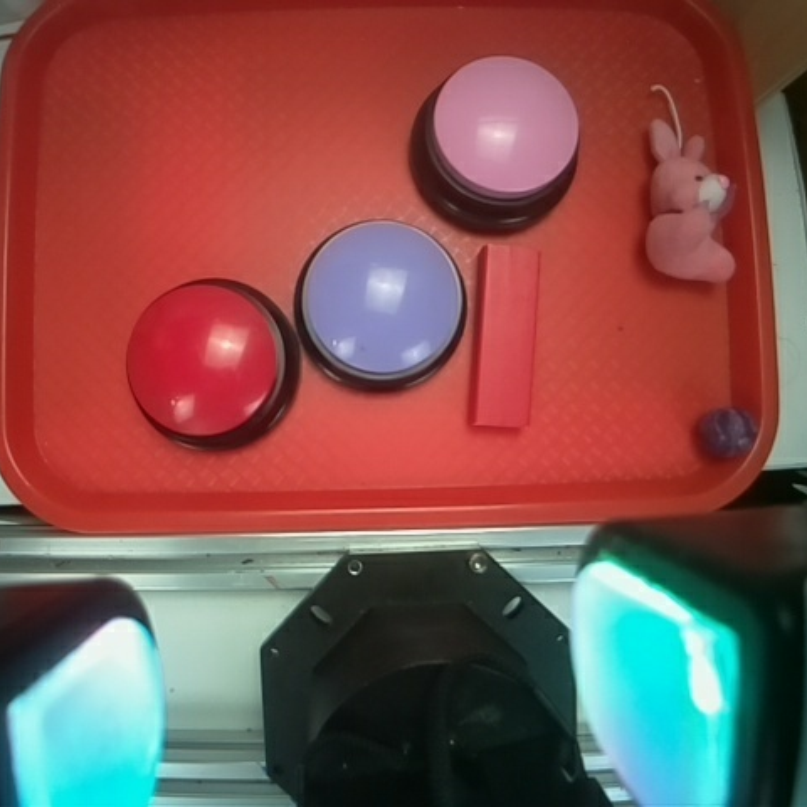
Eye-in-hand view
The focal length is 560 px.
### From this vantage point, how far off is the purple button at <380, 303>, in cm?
25 centimeters

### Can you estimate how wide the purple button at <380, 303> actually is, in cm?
8 centimeters

